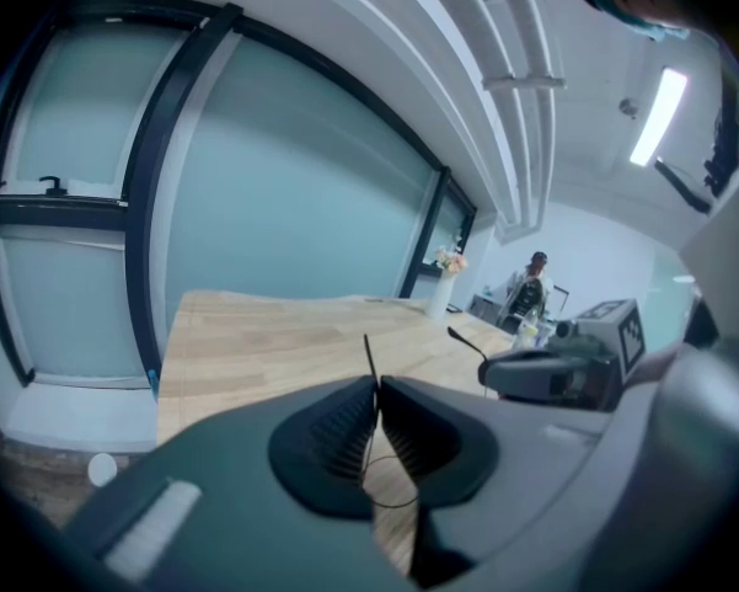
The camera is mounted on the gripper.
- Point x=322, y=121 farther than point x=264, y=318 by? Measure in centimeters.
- Approx. 25.4 centimeters
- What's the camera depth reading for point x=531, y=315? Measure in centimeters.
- Approx. 78.9 centimeters
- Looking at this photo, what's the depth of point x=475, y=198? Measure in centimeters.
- Approx. 175.8 centimeters
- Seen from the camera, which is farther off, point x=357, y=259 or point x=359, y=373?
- Point x=357, y=259
